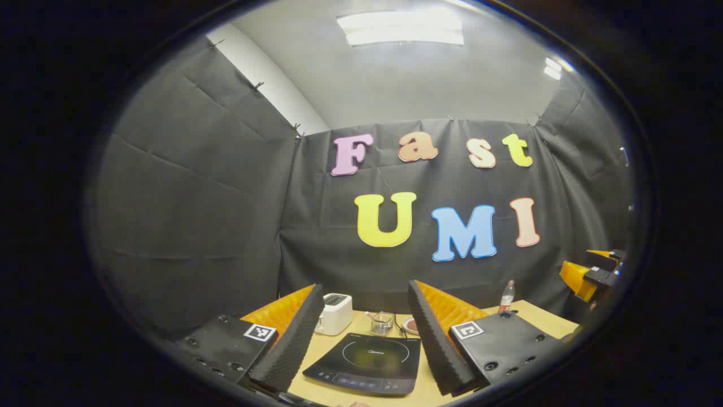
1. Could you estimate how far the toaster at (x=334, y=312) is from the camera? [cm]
59.5
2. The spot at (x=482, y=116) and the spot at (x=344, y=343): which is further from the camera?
spot at (x=482, y=116)
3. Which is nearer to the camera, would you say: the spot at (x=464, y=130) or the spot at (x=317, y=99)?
spot at (x=464, y=130)
